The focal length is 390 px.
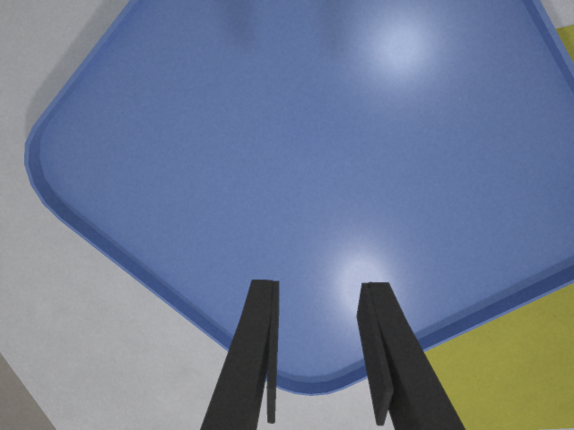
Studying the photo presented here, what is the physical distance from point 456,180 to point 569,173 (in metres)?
0.06

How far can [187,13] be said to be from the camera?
0.18 metres

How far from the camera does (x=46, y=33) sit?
0.19m

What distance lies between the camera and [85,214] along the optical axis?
0.24m

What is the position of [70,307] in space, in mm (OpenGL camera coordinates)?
(-161, -69, -288)

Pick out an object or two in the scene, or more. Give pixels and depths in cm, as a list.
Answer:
- tray (321, 164): 21.1 cm

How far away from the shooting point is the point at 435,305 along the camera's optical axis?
25.4 cm

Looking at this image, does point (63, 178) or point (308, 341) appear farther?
point (308, 341)

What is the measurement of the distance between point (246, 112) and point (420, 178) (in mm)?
100

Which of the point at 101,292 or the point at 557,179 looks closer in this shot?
the point at 557,179

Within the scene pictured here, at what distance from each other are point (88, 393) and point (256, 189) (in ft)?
0.86

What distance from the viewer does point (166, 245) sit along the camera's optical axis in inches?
9.75

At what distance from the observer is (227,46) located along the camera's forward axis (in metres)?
0.18

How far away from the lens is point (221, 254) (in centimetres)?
24.8

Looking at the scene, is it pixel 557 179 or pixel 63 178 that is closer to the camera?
pixel 557 179

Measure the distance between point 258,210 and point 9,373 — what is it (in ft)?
5.46

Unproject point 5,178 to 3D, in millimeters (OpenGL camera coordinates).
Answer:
(-172, 22, -237)

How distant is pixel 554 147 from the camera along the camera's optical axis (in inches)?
7.72
